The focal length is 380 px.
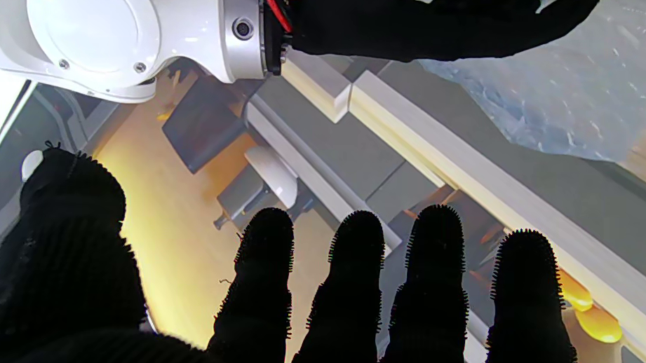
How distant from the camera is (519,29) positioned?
0.786 ft

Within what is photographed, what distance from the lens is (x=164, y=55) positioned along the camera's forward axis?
9.30 inches

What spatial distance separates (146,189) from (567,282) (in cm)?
74.0

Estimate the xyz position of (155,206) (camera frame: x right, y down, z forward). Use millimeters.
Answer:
(-331, 50, 758)

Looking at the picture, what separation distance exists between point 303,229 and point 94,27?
1.368 feet

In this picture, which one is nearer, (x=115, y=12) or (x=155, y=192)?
(x=115, y=12)

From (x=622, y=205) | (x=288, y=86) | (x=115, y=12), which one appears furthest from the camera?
(x=288, y=86)

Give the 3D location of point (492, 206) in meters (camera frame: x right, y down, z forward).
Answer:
(0.216, 0.032, 0.485)

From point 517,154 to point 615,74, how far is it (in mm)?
203

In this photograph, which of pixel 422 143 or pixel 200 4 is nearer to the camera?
pixel 200 4

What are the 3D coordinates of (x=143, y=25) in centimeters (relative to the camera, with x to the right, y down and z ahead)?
(-10.3, -9.0, 22.3)

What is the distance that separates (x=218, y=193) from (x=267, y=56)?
47.8 centimetres

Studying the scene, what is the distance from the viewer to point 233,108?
2.439 feet

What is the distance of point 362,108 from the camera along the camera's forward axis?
2.019ft

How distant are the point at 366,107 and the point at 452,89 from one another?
0.13m

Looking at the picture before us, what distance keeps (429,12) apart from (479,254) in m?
0.33

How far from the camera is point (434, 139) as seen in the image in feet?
1.79

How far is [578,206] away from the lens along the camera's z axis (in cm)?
44.8

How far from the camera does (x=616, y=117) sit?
0.34 m

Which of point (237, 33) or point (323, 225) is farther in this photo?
point (323, 225)

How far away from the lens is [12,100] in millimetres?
1268

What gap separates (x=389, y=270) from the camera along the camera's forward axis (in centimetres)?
50.6

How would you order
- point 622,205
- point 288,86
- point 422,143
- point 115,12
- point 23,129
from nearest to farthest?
point 115,12, point 622,205, point 422,143, point 288,86, point 23,129
